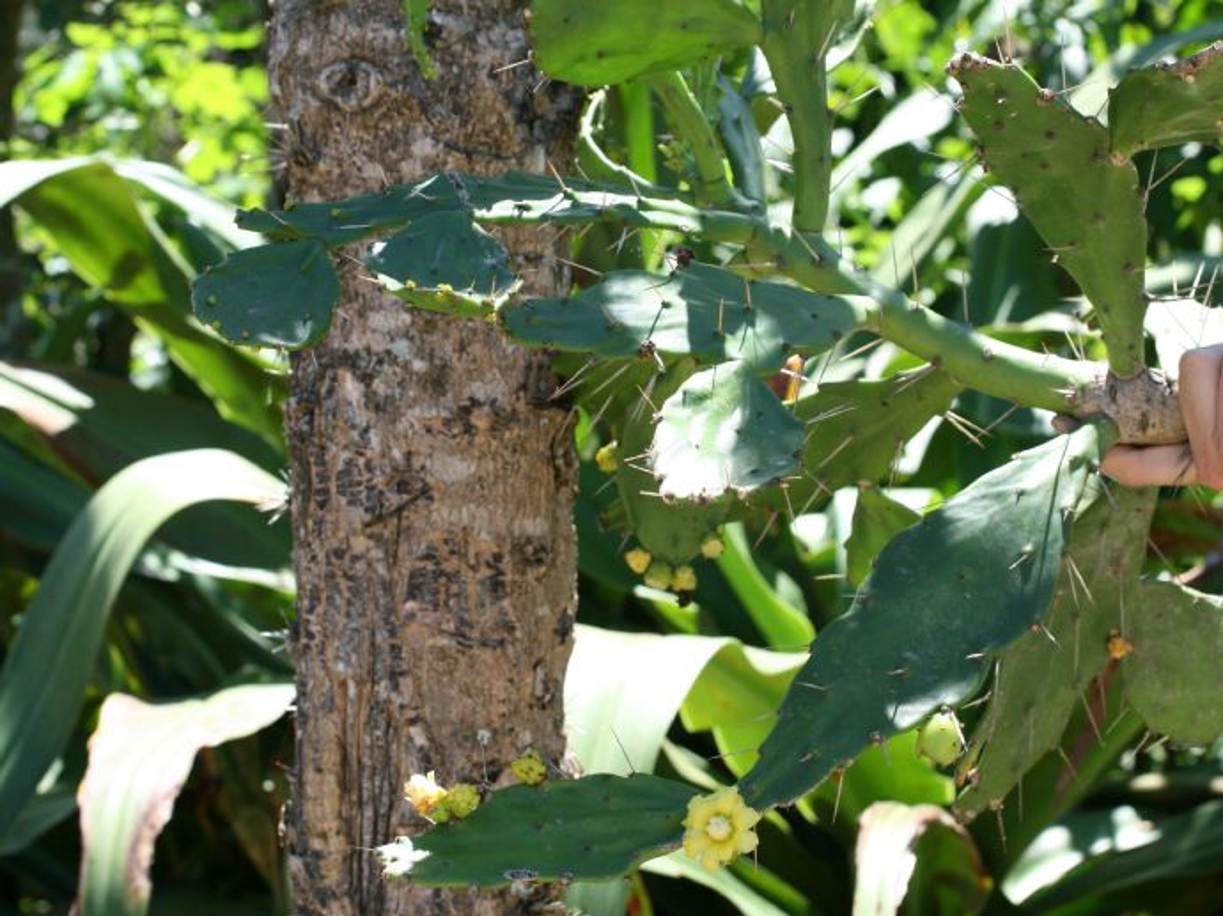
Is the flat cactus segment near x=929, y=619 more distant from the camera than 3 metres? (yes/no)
no
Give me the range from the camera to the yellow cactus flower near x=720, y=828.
1.3 metres
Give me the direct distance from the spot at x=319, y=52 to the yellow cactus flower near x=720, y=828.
0.5 metres
